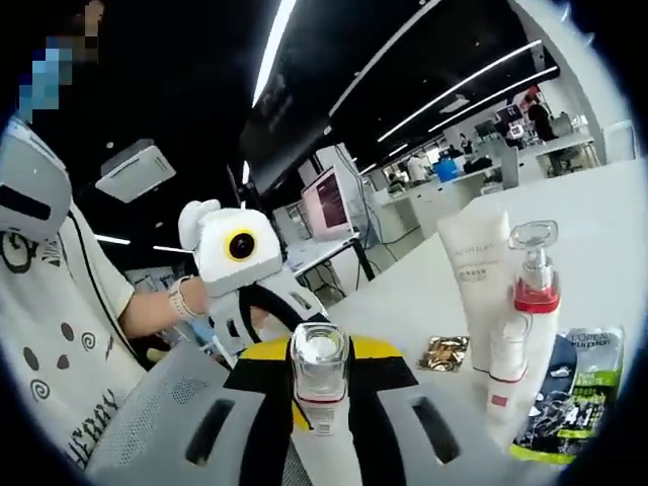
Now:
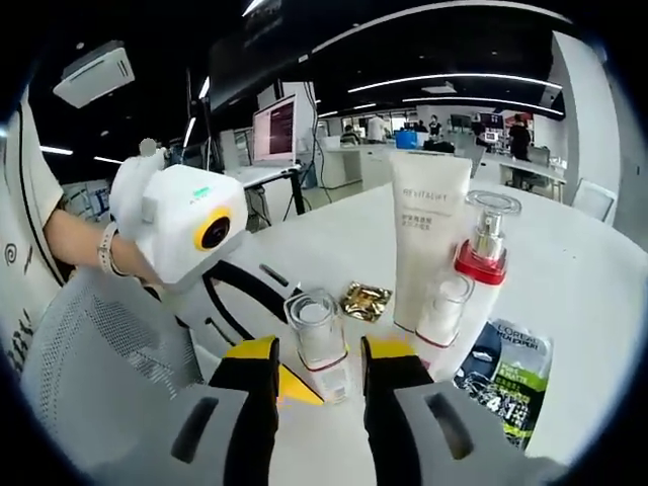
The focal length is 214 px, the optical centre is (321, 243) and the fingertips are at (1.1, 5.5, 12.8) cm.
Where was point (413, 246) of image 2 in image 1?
[476, 298]
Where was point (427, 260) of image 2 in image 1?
[490, 307]
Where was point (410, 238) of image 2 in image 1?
[472, 291]
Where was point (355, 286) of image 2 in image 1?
[435, 340]
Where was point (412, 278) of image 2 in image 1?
[481, 327]
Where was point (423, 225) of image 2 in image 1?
[480, 276]
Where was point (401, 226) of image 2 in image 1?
[462, 283]
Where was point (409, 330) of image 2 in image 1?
[486, 371]
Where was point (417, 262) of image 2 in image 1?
[482, 312]
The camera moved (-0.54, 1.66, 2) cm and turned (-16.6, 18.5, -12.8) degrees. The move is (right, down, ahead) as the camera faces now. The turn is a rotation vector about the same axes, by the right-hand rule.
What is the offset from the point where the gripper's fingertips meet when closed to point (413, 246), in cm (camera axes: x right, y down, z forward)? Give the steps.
Same point in image 1: (476, 298)
Lens distortion: too large to triangulate
Estimated depth ≈ 14.6 cm
Right of the camera ≈ 6.7 cm
Down from the camera ≈ 0.2 cm
From the fingertips = (right, down, depth) - fingertips = (6.7, 0.2, 14.6) - (1.1, 5.5, 12.8) = (5.6, -5.3, 1.8) cm
Between the fingers? no
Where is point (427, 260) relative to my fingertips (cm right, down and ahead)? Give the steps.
Same point in image 1: (490, 307)
Lens distortion: too large to triangulate
Estimated depth ≈ 14.1 cm
Right of the camera ≈ 7.7 cm
Down from the camera ≈ 1.3 cm
From the fingertips = (right, down, depth) - fingertips = (7.7, 1.3, 14.1) - (1.1, 5.5, 12.8) = (6.6, -4.2, 1.3) cm
Between the fingers? no
